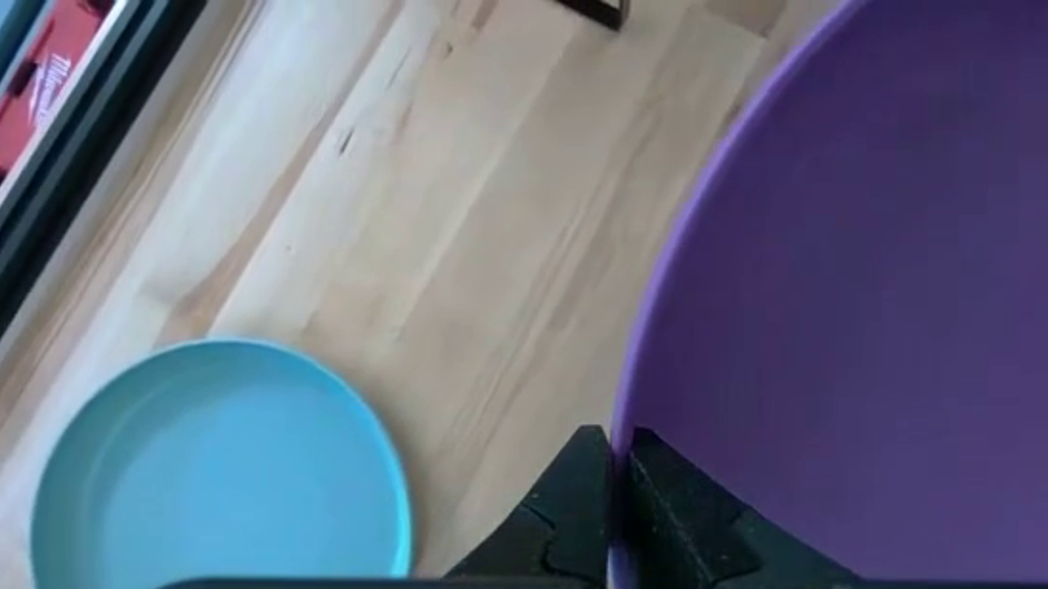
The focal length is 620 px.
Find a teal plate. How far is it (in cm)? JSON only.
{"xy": [222, 475], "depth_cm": 31.2}
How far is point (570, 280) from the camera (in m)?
0.317
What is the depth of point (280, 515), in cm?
31.0
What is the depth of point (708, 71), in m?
0.323
